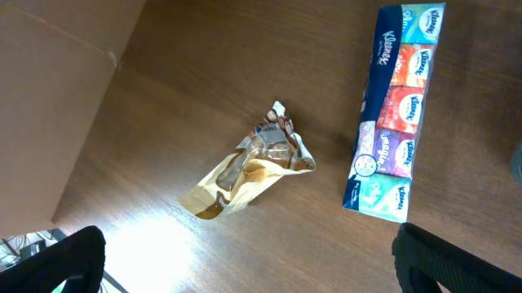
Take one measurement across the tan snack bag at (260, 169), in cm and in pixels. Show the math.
Physical size ≈ 17.4 cm
Endpoints: (212, 218), (297, 133)
Size in the image = √((297 − 212)² + (218 − 133)²) = 120 px
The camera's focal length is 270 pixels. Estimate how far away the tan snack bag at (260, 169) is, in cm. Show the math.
Distance = focal length × physical size ÷ size in the image = 270 × 17.4 ÷ 120 = 39.1 cm
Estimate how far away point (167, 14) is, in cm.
52.5
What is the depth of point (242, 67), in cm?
45.6
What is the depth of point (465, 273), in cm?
6.2
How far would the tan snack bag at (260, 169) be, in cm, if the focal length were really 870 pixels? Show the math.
Distance = focal length × physical size ÷ size in the image = 870 × 17.4 ÷ 120 = 126.1 cm
